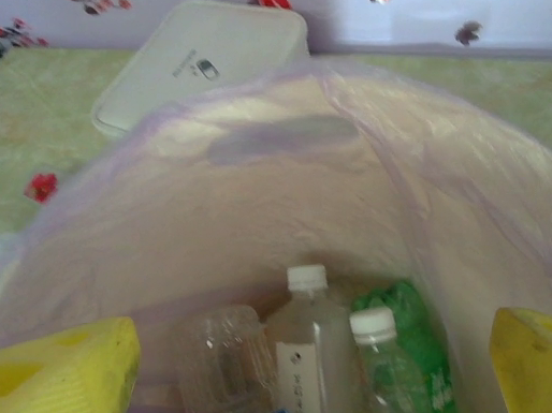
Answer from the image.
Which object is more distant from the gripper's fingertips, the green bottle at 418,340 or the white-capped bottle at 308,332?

The green bottle

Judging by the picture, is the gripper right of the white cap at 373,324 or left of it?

Left

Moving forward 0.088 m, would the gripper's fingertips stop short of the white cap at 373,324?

Yes

